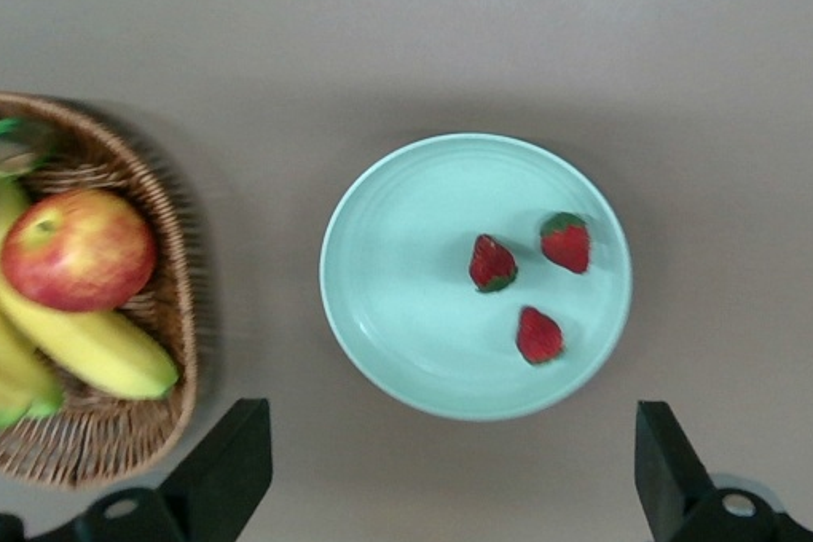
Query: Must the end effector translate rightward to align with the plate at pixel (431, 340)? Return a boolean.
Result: false
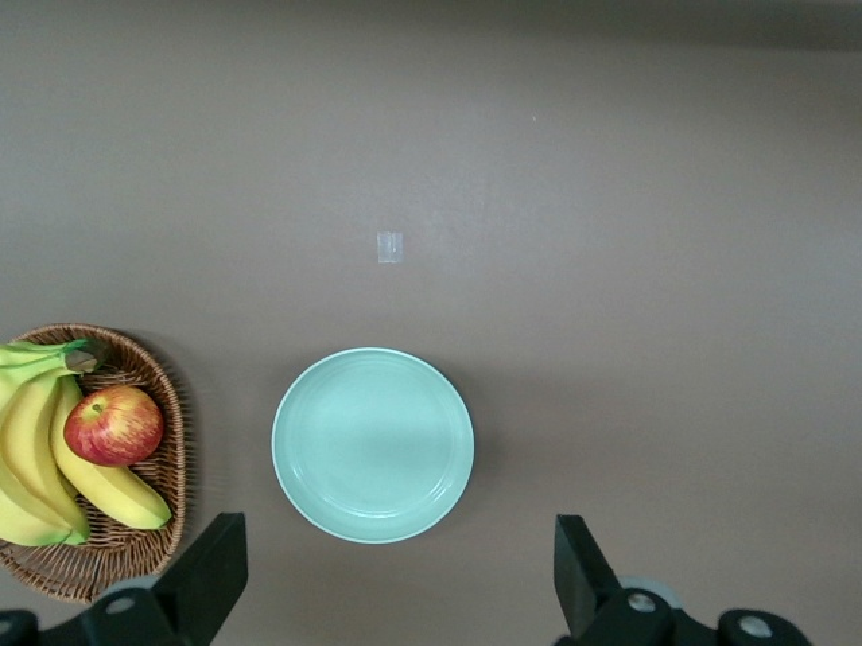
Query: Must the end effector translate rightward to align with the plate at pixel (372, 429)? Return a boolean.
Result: false
